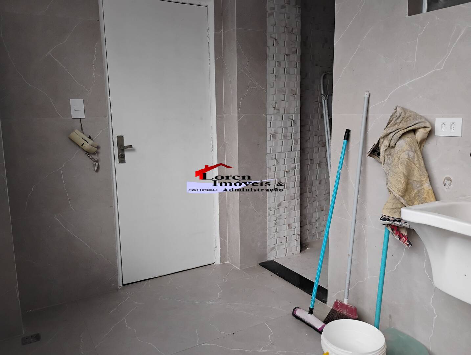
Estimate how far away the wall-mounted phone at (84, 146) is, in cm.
241.3
